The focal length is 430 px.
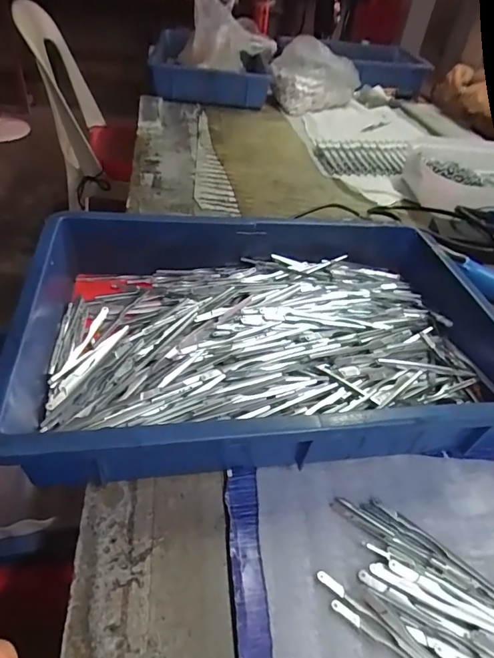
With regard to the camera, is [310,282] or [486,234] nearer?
[310,282]

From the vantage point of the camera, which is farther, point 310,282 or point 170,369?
point 310,282

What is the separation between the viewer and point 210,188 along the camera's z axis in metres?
0.71

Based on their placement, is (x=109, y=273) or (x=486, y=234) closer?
(x=109, y=273)

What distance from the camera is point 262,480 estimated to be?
338 millimetres

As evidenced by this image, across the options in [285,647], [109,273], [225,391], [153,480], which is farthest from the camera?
[109,273]

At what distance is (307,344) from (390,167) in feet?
1.97

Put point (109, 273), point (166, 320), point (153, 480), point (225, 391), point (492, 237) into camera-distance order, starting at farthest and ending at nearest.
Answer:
point (492, 237) → point (109, 273) → point (166, 320) → point (225, 391) → point (153, 480)

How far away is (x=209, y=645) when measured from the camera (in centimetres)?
25.7

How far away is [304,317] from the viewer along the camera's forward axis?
438 millimetres

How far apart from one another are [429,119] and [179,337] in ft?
3.64

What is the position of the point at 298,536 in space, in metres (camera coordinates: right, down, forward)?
(0.037, 0.150, 0.310)

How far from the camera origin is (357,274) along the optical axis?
1.693 feet

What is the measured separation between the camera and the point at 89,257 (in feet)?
1.56

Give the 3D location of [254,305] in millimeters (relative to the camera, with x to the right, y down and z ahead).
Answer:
(7, -24, 442)

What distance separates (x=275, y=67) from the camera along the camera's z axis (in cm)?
110.0

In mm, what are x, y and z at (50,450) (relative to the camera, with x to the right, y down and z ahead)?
(-117, 72, 255)

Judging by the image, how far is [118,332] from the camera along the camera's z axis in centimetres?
41.2

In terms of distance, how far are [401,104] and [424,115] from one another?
0.09 meters

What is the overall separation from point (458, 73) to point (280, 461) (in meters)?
1.19

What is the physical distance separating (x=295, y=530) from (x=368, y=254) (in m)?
0.35

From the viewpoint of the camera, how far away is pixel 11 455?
0.820 feet

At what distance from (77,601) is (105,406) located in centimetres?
13.2
